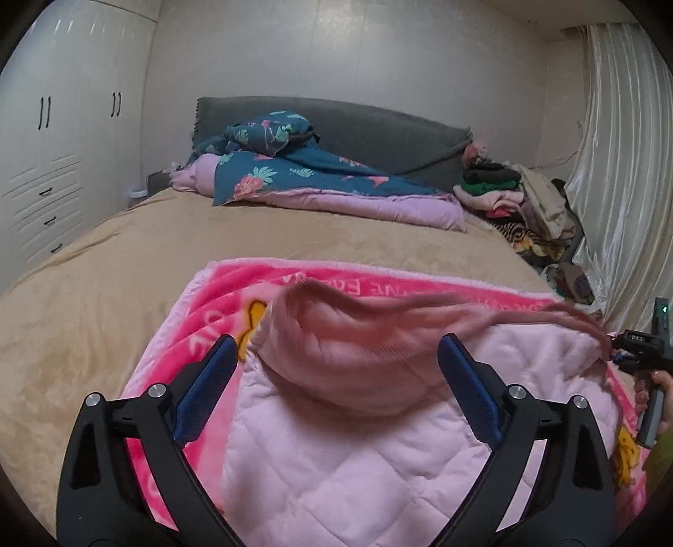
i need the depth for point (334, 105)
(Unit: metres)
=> Approximately 1.67 meters
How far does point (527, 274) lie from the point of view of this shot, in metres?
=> Approximately 0.84 meters
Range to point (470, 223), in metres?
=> Approximately 1.35 meters
